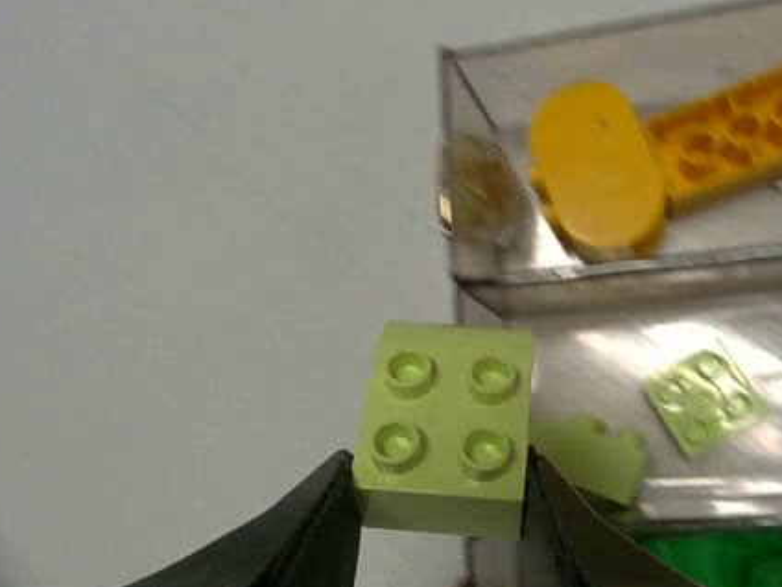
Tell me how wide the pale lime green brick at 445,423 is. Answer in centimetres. 3.1 cm
